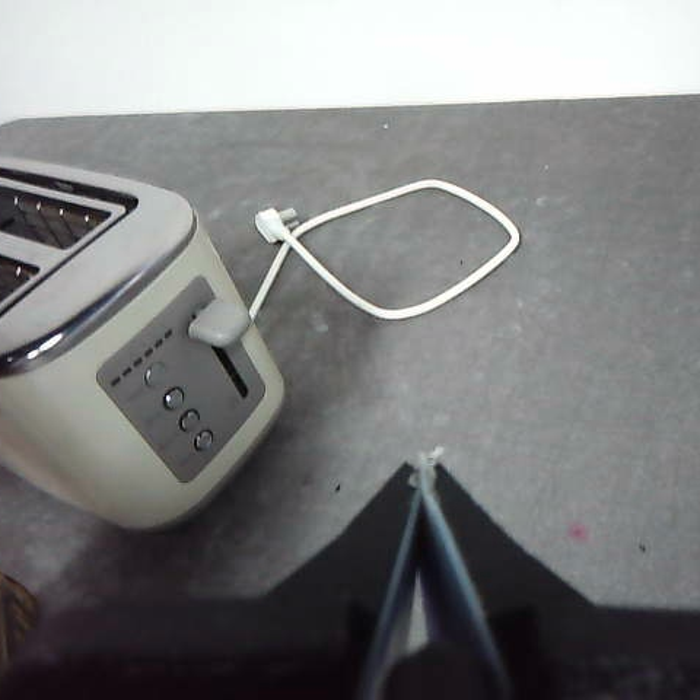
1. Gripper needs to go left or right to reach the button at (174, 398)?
left
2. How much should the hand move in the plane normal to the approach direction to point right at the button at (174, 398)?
15.0 cm left / 9.4 cm down
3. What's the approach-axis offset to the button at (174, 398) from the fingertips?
approx. 23.1 cm
